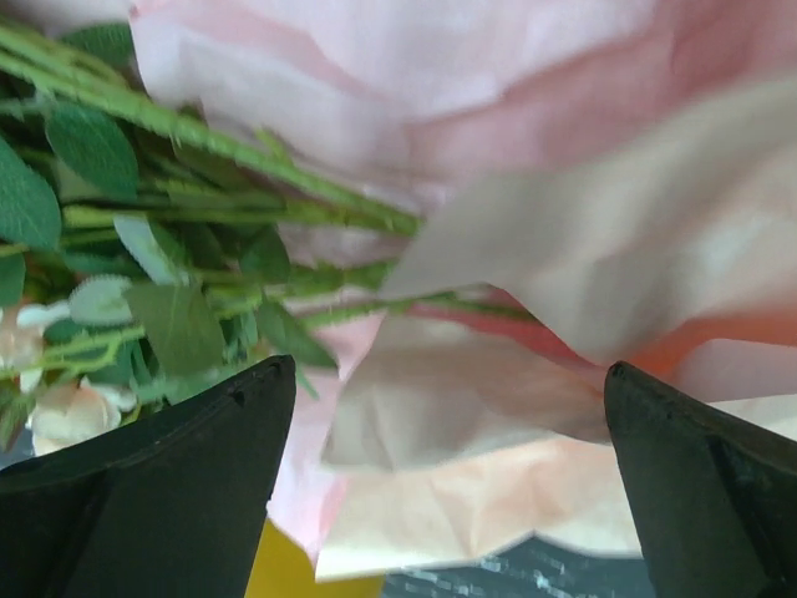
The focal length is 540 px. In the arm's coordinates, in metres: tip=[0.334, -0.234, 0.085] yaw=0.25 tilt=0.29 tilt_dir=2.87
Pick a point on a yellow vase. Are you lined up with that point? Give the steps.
Yellow vase: at (277, 576)
Spot straight below the gripper: (478, 280)
Offset right in the picture ≈ -0.110 m
Offset up in the picture ≈ -0.228 m
Picture right, in the arm's axes = (cos(yaw), sin(yaw)) = (cos(0.25), sin(0.25)) = (0.969, 0.247)
Picture up, in the arm's axes = (-sin(yaw), cos(yaw)) = (-0.247, 0.969)
Move = offset right × picture right + offset up × picture up = -0.110 × (0.969, 0.247) + (-0.228) × (-0.247, 0.969) = (-0.050, -0.248) m
Target = tip + move = (0.334, -0.234) + (-0.050, -0.248) = (0.284, -0.482) m
Distance to move = √((-0.050)² + (-0.248)²) = 0.253 m
Lined up (within 0.02 m)? 0.253 ≥ 0.02, so no
